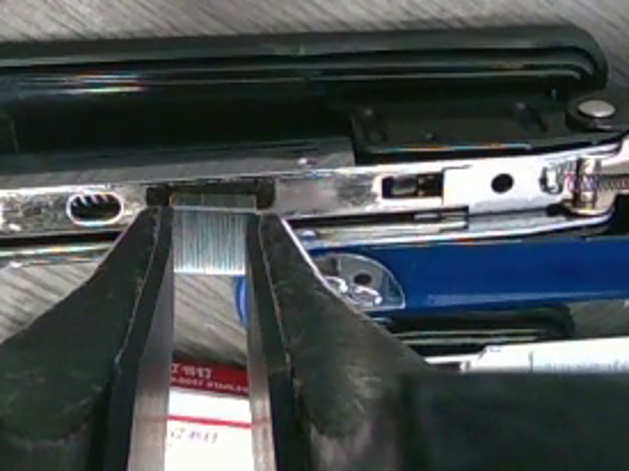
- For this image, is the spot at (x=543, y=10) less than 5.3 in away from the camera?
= No.
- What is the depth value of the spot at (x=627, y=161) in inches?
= 6.4
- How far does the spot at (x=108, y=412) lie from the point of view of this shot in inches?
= 2.8
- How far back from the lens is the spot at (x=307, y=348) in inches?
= 3.5
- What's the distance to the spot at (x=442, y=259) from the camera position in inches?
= 7.1
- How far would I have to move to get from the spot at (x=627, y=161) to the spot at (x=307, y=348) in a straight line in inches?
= 3.7
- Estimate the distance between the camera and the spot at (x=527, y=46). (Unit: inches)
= 6.7
